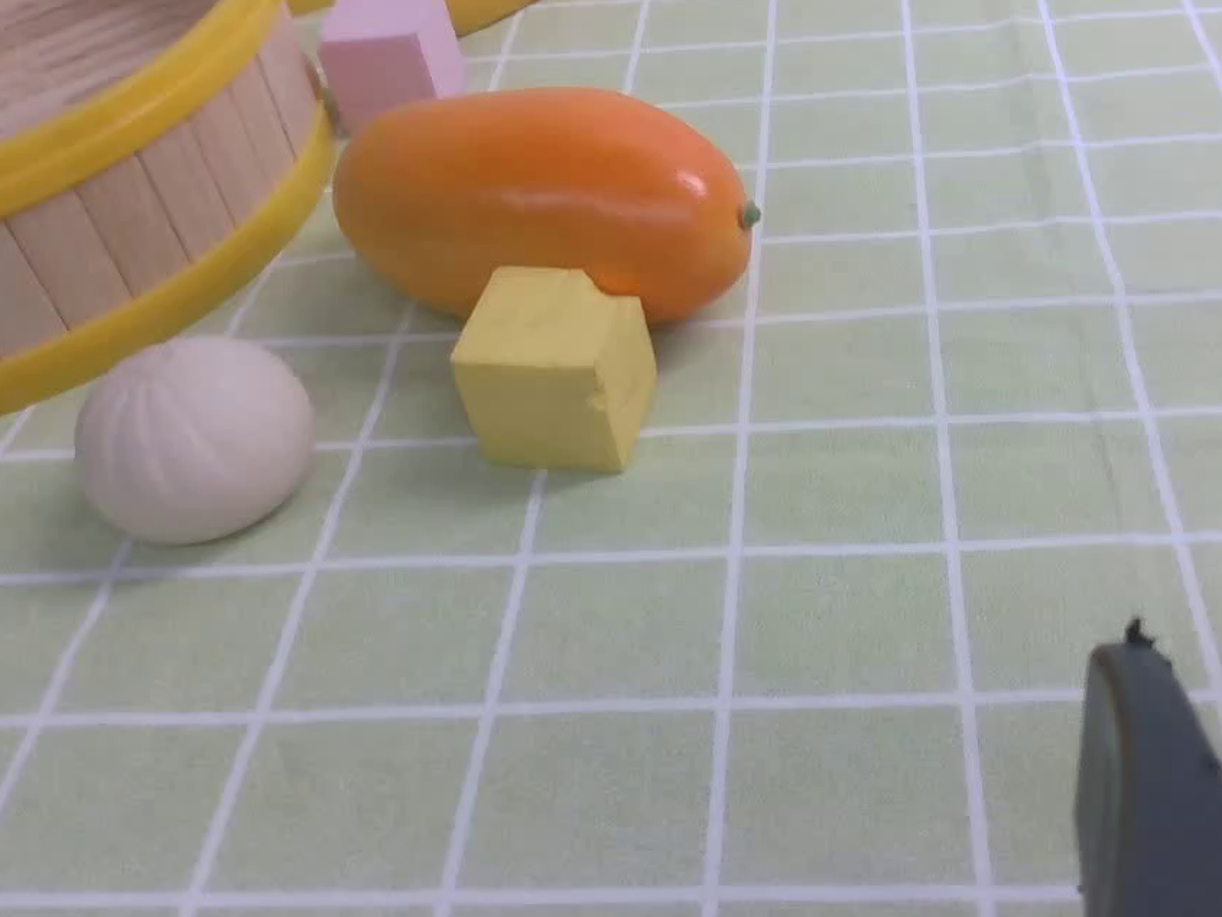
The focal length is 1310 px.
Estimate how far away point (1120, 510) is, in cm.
30.8
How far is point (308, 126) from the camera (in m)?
0.433
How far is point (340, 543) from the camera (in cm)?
32.7
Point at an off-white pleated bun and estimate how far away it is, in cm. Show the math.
Pixel: (194, 441)
Edges: (157, 344), (233, 533)
Size in pixels = sqrt((233 - 157)**2 + (533 - 344)**2) = 204 px
True size ~ 4.9 cm
Distance from the camera = focal length * true size / size in pixels = 1310 * 4.9 / 204 = 31.5 cm
